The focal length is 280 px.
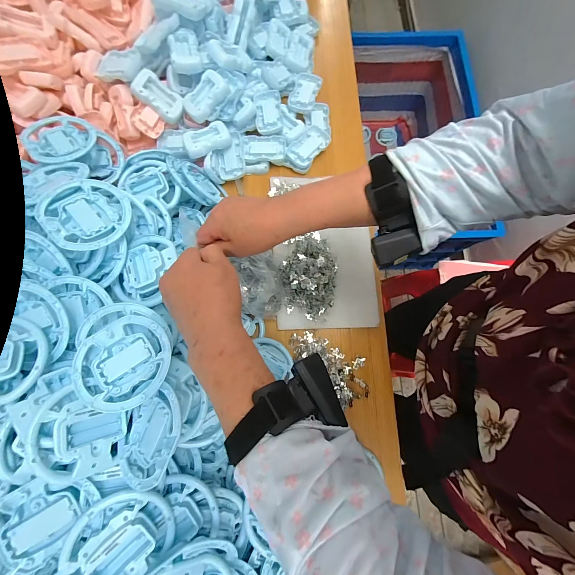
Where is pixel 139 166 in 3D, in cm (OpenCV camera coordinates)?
(-25.6, -20.9, 48.8)

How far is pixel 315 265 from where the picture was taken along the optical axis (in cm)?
50.0

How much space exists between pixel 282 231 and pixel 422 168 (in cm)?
14.4

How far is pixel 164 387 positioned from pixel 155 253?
0.181 meters

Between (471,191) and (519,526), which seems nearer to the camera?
(519,526)

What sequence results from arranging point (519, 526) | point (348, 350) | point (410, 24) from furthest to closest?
point (410, 24), point (348, 350), point (519, 526)

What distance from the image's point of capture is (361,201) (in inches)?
10.94

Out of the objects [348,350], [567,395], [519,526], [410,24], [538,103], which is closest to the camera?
[567,395]

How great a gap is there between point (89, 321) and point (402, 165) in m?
0.381

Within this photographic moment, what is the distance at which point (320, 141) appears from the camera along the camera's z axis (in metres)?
0.574

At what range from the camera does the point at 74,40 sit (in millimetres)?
503

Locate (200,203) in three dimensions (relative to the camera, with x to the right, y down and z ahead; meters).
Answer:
(-0.157, -0.153, 0.510)

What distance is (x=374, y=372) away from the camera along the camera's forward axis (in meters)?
0.504

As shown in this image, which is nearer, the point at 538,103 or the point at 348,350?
the point at 538,103

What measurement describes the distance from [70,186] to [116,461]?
1.155ft

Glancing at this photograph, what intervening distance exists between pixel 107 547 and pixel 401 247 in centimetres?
42.2

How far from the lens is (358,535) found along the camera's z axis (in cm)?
17.0

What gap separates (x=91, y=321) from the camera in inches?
13.16

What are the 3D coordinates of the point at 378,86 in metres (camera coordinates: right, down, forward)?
(0.412, -0.913, 1.279)

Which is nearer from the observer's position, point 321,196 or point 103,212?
point 321,196

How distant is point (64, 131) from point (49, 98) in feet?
0.240

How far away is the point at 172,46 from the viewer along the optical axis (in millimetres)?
515

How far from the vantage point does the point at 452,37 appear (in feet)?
3.542
